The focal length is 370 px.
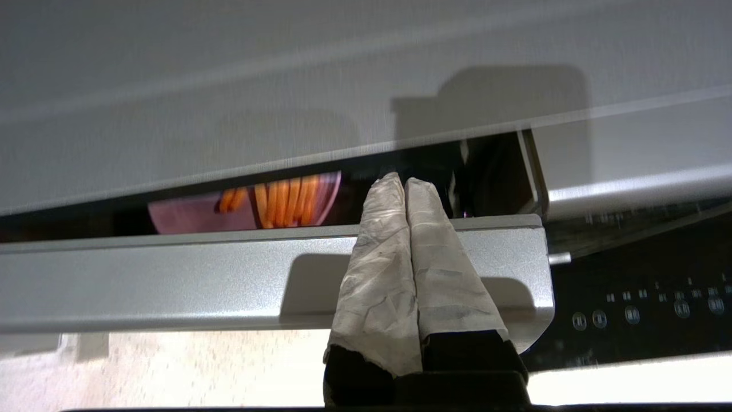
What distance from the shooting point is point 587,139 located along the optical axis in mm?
131

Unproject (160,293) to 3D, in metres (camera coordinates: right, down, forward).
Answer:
(-0.076, 0.031, 0.137)

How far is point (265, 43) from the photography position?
164mm

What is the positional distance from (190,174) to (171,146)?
1.6cm

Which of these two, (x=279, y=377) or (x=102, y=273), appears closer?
(x=102, y=273)

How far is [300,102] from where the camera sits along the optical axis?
152 mm

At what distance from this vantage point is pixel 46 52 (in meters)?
0.18

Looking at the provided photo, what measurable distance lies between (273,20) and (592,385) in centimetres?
41.1

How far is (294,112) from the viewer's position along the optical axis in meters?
0.15

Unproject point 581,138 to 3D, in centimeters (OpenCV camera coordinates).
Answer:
(7.5, -2.5, 13.1)

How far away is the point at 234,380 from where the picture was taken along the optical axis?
16.23 inches

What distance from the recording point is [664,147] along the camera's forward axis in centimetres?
12.6

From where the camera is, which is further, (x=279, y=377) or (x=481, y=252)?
(x=279, y=377)

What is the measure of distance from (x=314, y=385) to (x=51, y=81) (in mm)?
347

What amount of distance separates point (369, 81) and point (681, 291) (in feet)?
1.28

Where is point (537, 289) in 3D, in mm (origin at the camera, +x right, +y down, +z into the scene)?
(56, 26, 123)

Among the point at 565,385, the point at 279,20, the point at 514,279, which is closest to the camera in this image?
the point at 514,279

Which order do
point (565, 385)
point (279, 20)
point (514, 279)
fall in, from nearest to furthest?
1. point (514, 279)
2. point (279, 20)
3. point (565, 385)

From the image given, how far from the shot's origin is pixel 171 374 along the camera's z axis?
1.398 feet

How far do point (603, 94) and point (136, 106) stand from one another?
0.19 meters

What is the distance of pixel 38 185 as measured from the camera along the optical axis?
15.8cm

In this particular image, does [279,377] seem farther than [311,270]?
Yes

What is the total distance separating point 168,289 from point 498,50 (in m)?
0.16
